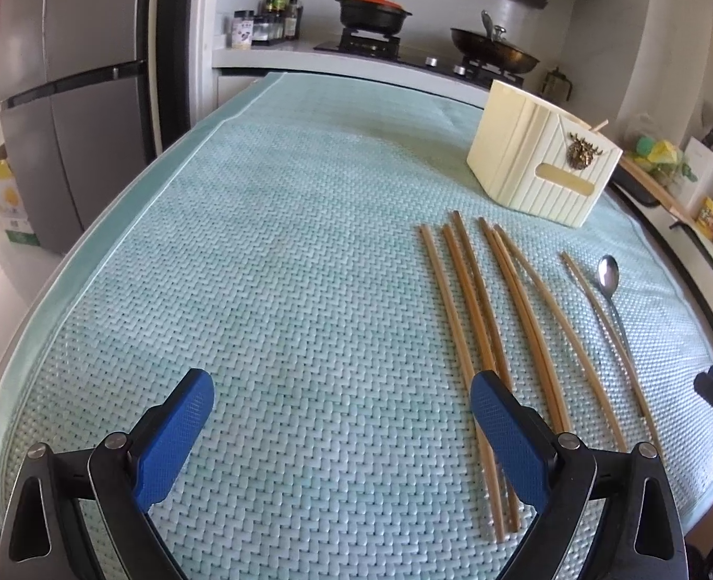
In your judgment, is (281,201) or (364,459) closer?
(364,459)

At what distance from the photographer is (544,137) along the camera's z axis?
26.0cm

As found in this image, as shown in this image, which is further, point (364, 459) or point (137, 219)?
point (137, 219)

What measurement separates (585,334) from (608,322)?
0.044 metres

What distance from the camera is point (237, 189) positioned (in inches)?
10.19

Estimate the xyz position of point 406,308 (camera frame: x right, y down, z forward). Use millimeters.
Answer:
(31, 11, 199)

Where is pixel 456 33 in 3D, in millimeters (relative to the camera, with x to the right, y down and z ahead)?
(339, -828, 766)

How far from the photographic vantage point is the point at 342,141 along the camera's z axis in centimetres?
36.4

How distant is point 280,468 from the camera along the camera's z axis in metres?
0.120

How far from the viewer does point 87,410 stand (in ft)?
0.352

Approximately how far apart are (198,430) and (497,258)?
0.804 ft

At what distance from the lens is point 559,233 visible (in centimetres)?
30.7

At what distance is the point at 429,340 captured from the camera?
0.608 feet

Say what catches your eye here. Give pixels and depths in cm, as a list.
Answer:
- desk (265,250): 21.2 cm
- cream holder (541,166): 28.6 cm
- loose chopsticks (489,333): 19.3 cm

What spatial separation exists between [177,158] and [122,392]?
258mm

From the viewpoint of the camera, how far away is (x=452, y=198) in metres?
0.313

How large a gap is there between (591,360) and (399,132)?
0.388m

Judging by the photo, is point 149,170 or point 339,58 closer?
point 149,170
